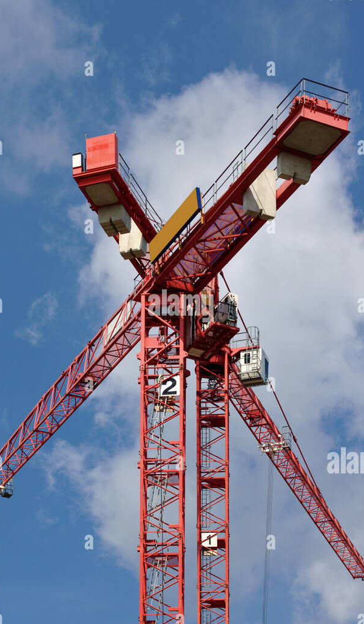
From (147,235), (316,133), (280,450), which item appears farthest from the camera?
(280,450)

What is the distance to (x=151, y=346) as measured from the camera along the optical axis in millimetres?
52009

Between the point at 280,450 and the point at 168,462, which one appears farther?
the point at 280,450

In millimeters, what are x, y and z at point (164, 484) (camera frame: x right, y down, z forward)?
(-740, 7390, 49052)

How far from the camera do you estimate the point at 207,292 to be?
56500mm

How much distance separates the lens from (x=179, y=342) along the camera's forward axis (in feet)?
171

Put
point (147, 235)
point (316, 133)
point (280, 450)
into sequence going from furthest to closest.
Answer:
1. point (280, 450)
2. point (147, 235)
3. point (316, 133)

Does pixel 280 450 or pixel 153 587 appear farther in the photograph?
pixel 280 450

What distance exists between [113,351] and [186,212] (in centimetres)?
1451

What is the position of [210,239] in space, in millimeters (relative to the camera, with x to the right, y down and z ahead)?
(1184, -3043, 48289)

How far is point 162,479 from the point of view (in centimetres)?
4918

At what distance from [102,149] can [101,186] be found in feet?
5.10

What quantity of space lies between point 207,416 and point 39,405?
923cm

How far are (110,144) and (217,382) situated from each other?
17658 millimetres

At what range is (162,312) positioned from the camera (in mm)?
52477

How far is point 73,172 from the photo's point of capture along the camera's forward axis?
155ft

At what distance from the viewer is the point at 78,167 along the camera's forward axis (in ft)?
155

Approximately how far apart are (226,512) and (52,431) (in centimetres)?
1077

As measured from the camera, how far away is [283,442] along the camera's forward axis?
69116 millimetres

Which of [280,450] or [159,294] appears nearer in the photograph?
[159,294]

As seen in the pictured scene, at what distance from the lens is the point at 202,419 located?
60.5 meters

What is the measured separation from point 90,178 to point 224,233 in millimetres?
6055

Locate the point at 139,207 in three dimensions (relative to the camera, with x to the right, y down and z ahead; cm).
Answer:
(-181, -450, 4953)
